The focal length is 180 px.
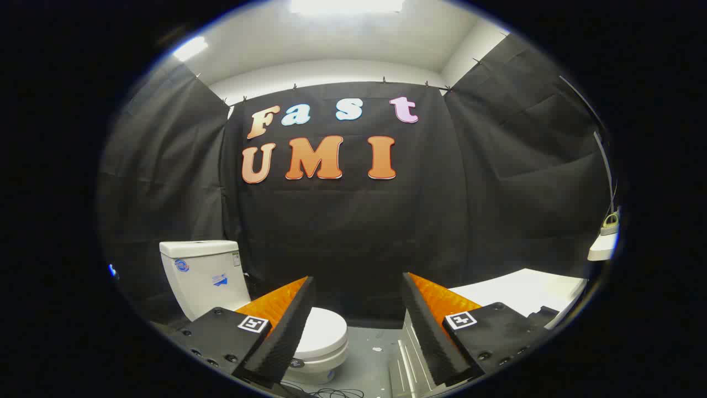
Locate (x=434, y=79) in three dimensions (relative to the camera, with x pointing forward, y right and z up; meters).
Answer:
(1.250, 0.756, 1.456)

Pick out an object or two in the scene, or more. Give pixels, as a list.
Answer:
- toilet lid (326,331)
- white tabletop (525,290)

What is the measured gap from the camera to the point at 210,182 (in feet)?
3.836

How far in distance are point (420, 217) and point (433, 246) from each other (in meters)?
0.240

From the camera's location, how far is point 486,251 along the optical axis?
36.15 inches

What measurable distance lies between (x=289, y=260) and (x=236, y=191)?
85.2cm

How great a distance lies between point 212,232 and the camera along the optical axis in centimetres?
111.8

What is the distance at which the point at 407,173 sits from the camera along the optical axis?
1141 millimetres

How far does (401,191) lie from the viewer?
1.137 meters

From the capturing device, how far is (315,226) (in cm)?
119.4

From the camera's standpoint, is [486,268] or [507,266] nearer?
[507,266]

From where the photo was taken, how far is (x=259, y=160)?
1312 mm

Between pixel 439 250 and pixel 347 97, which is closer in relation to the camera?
pixel 439 250

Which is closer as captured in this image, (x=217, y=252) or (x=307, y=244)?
(x=217, y=252)

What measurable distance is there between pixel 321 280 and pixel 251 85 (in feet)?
8.860

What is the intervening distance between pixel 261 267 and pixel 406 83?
2.223m

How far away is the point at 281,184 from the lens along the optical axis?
4.099ft

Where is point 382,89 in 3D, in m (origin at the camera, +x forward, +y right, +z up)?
(1.257, 0.206, 1.170)
